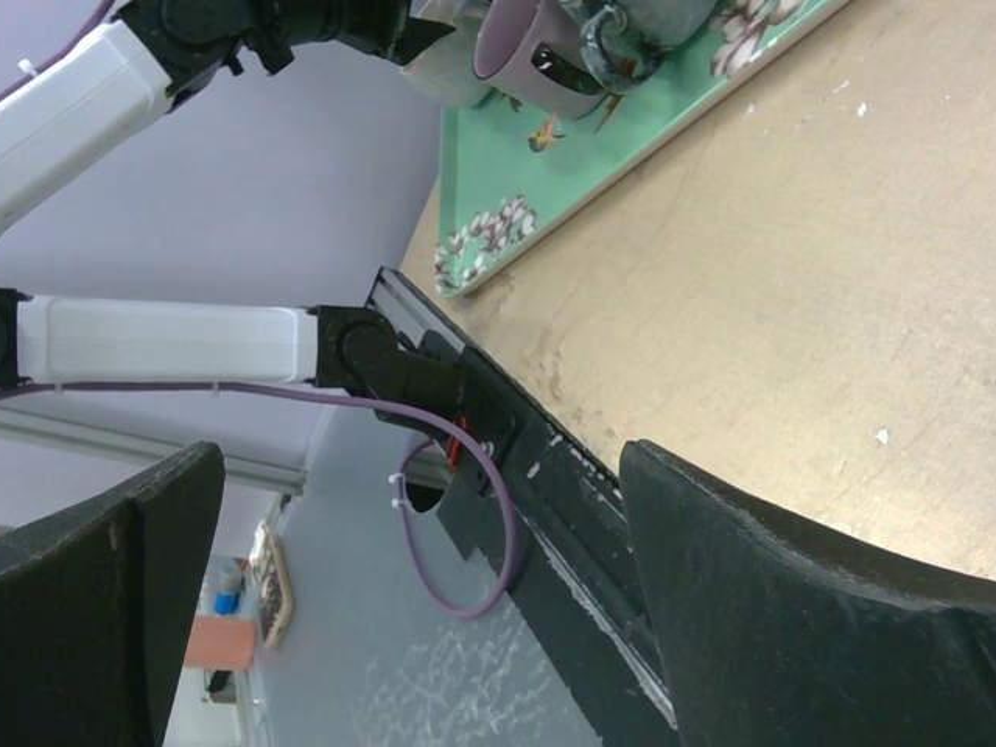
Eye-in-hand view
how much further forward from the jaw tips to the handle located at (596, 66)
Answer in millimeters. 326 mm
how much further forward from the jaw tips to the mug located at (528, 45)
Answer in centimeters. 39.2 cm
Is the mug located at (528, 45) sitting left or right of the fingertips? right
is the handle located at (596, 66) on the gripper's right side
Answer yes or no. yes
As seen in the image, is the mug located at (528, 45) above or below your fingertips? above
